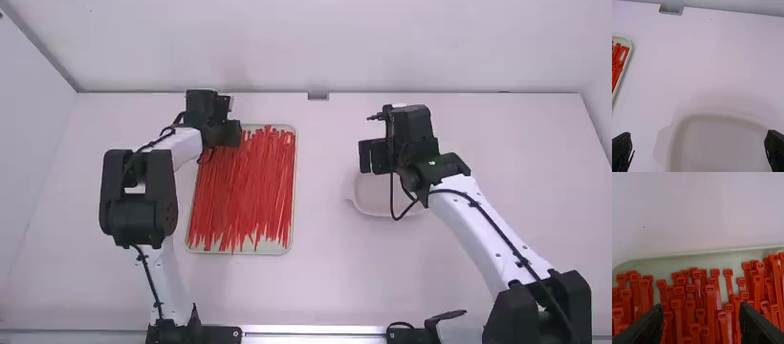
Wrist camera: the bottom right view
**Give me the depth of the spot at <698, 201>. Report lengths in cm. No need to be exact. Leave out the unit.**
18

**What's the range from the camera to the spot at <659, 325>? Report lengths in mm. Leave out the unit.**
85

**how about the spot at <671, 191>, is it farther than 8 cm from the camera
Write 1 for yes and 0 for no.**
1

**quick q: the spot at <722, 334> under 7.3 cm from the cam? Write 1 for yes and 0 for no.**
0

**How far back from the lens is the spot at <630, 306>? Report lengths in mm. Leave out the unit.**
130

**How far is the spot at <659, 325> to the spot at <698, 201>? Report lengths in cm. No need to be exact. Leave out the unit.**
15

